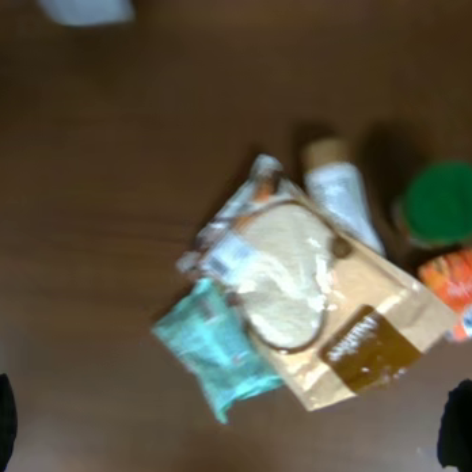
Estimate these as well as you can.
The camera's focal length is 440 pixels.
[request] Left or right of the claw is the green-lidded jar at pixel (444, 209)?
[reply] In this image, the green-lidded jar at pixel (444, 209) sits on the gripper's right.
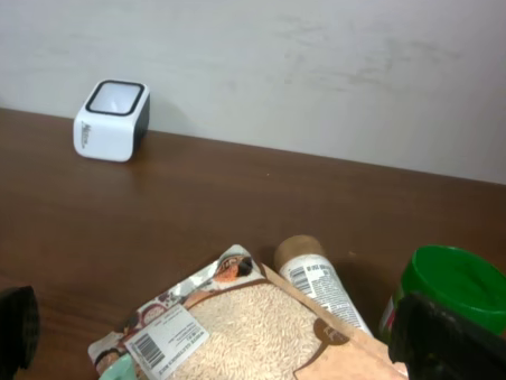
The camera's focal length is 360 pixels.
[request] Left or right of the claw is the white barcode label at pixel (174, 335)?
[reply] In this image, the white barcode label at pixel (174, 335) sits on the gripper's left.
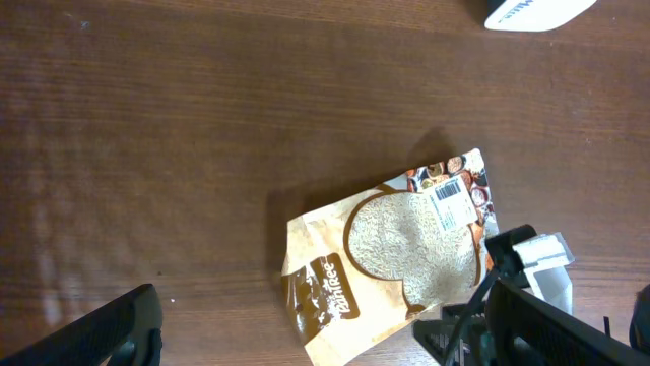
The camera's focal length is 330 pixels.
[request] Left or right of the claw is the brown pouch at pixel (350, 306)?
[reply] In this image, the brown pouch at pixel (350, 306) sits on the gripper's right.
